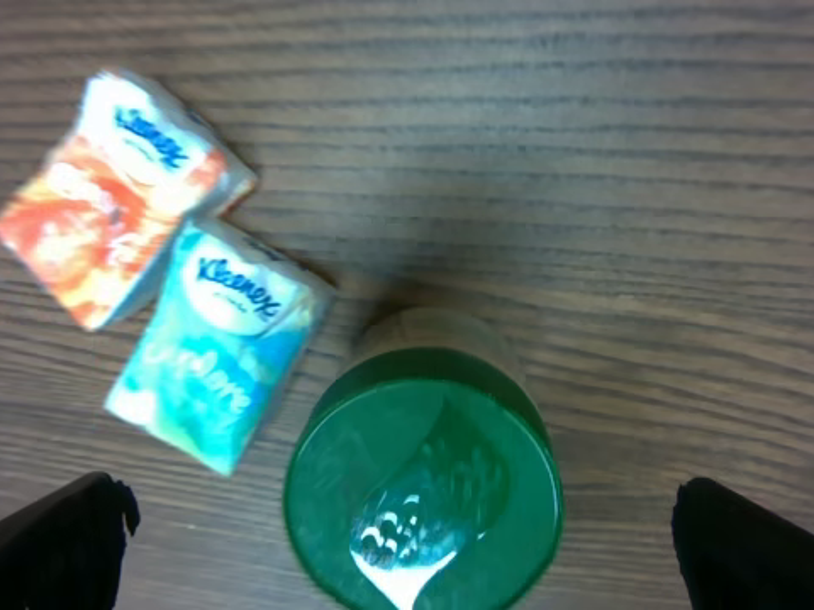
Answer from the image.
Starting at the green lid and applying the offset to the orange pack at [139, 171] twice, on which side of the orange pack at [139, 171] do you land, left or right?
left
Someone named the side of the orange pack at [139, 171] that the green lid is on and got it right. Which side did they name, right or left?
right
For a person standing where the camera is and facing the same way, which hand, right or left, is nearer to the teal tissue pack at [241, 305]?
left
